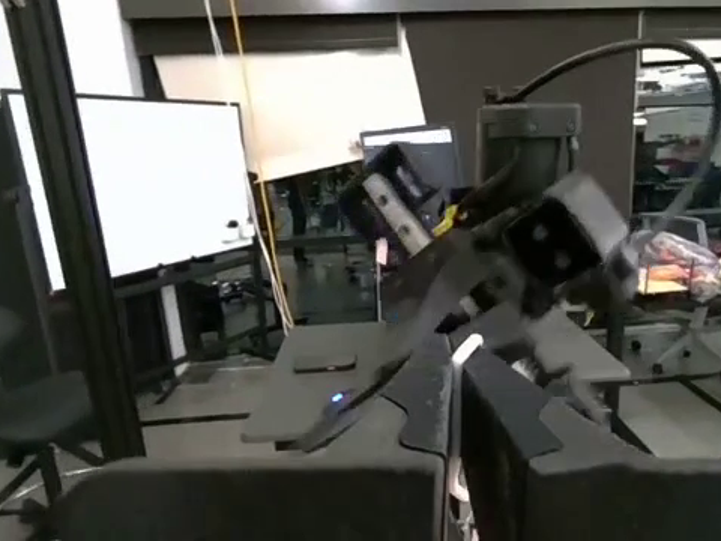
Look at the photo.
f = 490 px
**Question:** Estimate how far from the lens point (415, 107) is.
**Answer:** 11.0 feet.

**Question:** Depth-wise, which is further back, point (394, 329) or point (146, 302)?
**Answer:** Point (146, 302) is the farther one.

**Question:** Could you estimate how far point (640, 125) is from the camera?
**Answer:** Estimated at 11.6 feet.

